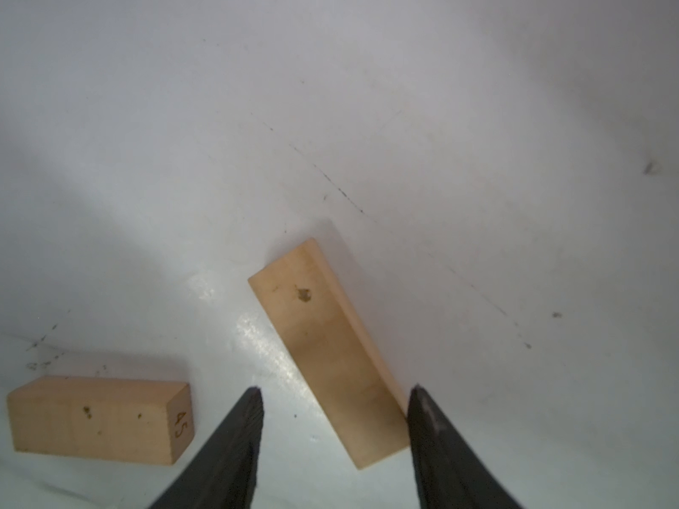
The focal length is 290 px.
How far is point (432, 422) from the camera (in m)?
0.076
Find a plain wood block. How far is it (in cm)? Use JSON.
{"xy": [115, 419], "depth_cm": 11.4}
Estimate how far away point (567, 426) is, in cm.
10.3
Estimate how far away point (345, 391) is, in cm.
10.0
